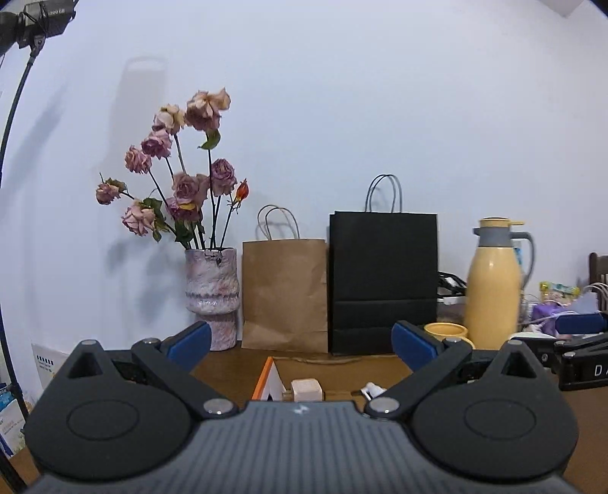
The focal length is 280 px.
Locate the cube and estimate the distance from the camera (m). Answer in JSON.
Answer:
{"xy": [305, 388], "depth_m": 0.393}

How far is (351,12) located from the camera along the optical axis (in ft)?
2.291

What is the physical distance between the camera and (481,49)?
27.62 inches

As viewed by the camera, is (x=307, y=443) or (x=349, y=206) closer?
(x=307, y=443)

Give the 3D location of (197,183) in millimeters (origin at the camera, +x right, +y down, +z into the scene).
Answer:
(-205, -136, 513)

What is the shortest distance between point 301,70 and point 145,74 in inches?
20.75

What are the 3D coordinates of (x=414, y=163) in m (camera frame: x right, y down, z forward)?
(0.310, -0.247, 0.714)

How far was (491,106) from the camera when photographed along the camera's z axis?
2.323ft

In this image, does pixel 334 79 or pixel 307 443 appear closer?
pixel 307 443

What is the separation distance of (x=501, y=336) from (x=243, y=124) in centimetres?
82.5

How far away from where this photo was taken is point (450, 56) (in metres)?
0.703

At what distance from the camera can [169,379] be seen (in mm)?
69

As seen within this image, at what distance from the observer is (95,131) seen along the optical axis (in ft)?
2.323

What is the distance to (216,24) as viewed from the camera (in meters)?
0.698

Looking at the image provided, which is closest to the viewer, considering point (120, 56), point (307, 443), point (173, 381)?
point (307, 443)

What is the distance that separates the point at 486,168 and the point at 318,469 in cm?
93.2

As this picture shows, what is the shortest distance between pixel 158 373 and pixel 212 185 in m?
0.513

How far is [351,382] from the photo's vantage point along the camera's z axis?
16.85 inches
